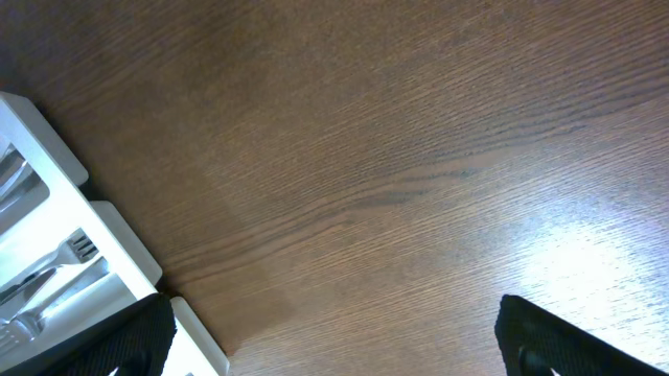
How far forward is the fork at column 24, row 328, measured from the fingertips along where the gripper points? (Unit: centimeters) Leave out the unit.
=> 17.0
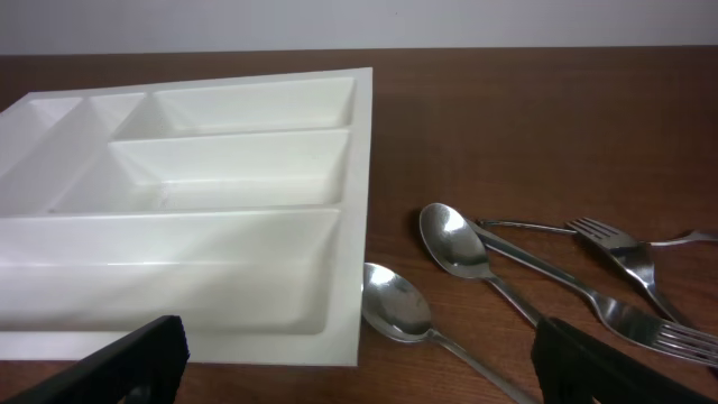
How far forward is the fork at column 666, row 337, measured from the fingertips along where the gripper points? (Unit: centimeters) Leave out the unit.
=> 9.8
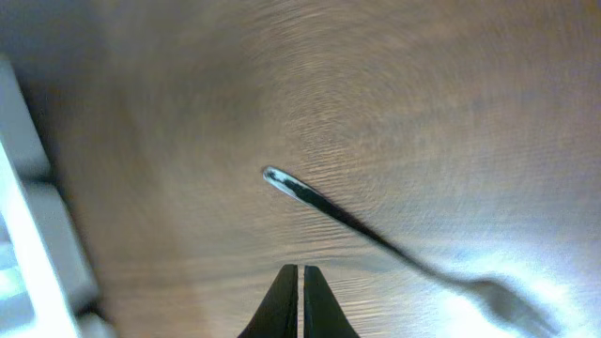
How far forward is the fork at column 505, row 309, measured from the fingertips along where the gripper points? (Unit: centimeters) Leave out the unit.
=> 6.0
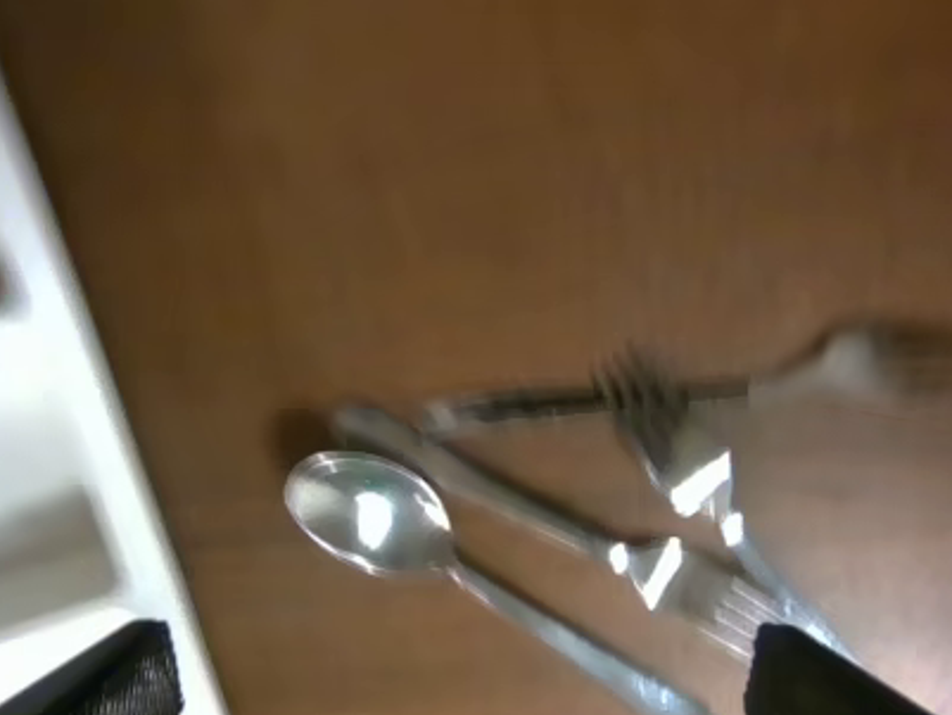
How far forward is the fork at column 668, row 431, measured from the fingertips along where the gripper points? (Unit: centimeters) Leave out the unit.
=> 18.4
